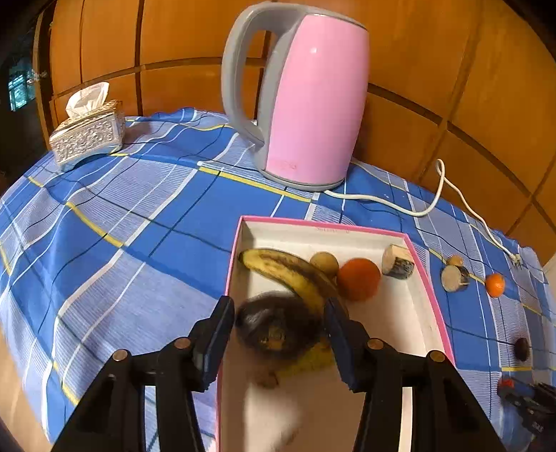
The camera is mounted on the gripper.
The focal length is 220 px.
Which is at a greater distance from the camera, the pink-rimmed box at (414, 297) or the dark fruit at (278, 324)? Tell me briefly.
The pink-rimmed box is the more distant one.

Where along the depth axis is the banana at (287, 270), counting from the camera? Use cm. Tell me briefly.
Its depth is about 17.0 cm.

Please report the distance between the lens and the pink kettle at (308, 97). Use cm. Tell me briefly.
The pink kettle at (308, 97) sits about 21.0 cm away.

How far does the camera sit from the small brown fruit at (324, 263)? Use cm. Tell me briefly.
I'd estimate 18.4 cm.

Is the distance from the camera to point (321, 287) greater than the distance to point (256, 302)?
yes

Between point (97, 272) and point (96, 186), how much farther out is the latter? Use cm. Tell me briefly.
Point (96, 186) sits 9.8 cm further back.

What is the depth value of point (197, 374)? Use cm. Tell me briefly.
Depth: 6.0 cm.

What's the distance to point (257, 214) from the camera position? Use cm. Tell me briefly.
25.1 cm.

